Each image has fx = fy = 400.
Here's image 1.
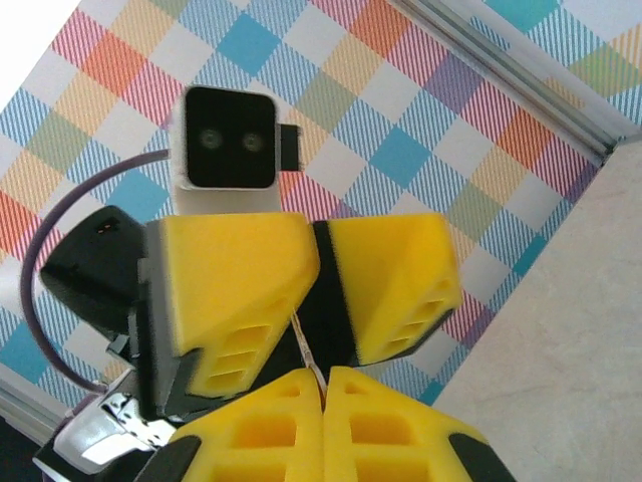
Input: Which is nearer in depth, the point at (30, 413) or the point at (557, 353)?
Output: point at (557, 353)
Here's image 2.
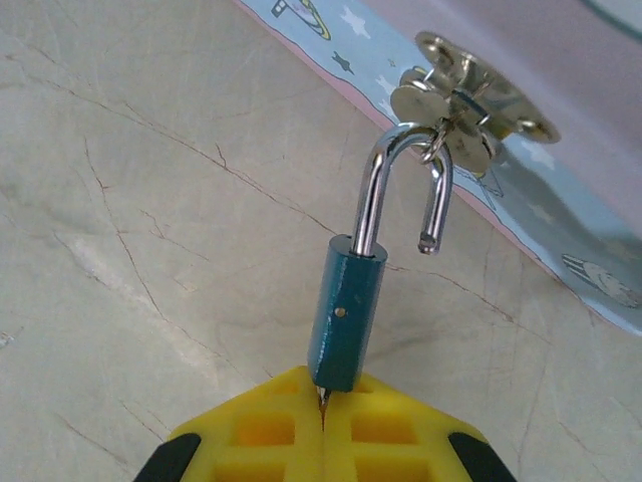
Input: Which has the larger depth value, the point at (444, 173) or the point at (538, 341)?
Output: point at (538, 341)
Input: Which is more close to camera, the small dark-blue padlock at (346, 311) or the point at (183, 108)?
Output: small dark-blue padlock at (346, 311)
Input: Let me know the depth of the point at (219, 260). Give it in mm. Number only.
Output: 121
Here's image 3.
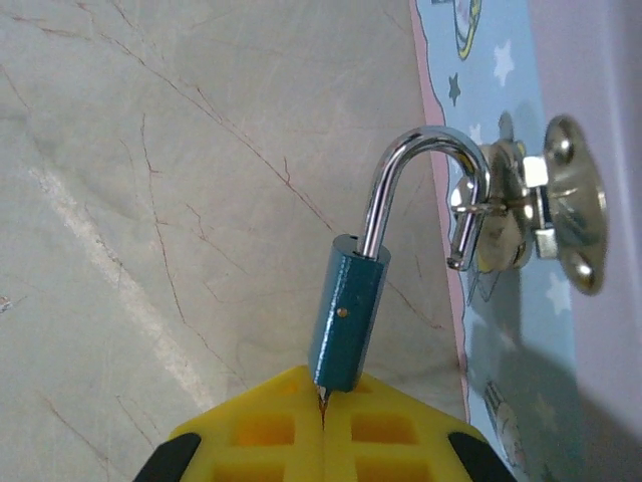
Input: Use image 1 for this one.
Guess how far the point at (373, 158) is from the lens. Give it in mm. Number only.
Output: 741
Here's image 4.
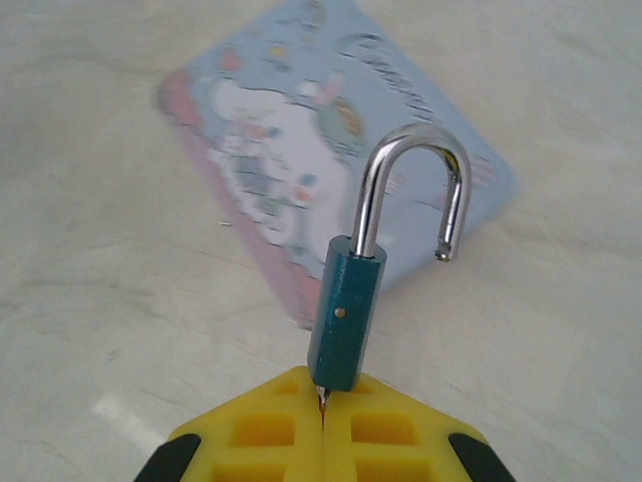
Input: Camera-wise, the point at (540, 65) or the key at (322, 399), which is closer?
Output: key at (322, 399)
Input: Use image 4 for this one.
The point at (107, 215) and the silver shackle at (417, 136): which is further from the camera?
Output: point at (107, 215)
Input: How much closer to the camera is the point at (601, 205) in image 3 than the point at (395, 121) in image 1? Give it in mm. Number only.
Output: 692
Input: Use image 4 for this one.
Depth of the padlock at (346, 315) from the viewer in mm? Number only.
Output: 73
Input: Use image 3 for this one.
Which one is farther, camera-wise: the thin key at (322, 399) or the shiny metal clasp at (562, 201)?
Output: thin key
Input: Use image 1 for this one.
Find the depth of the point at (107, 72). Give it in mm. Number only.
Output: 711
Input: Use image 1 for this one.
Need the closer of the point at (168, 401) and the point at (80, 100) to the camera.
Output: point at (168, 401)
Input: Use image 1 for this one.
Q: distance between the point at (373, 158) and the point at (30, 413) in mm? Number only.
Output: 806
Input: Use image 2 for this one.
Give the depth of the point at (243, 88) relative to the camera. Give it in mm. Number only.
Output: 117
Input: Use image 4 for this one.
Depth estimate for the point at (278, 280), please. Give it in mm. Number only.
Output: 192
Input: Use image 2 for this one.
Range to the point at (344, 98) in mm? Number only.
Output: 115
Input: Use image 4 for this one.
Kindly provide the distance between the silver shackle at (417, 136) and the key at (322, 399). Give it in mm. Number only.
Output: 53
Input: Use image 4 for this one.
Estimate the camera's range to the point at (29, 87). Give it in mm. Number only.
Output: 341
